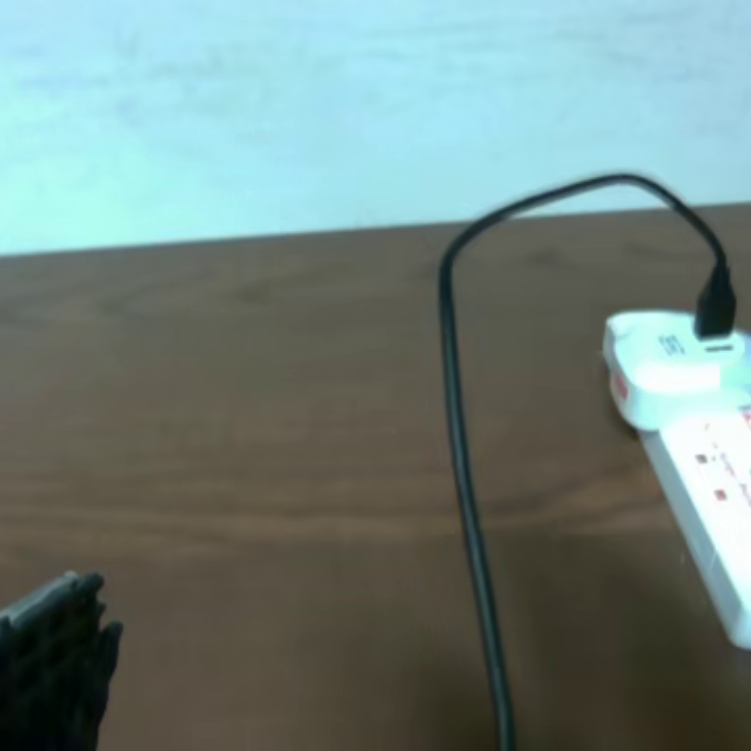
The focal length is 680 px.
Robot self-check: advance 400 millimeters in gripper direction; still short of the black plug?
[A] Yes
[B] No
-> [B]
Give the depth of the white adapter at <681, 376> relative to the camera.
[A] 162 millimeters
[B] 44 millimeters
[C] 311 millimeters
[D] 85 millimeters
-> [C]
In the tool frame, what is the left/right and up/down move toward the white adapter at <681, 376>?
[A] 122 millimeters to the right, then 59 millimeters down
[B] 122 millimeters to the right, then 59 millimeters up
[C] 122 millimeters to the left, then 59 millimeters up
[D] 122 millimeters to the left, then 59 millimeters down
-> [A]
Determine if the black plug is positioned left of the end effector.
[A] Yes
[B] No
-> [B]
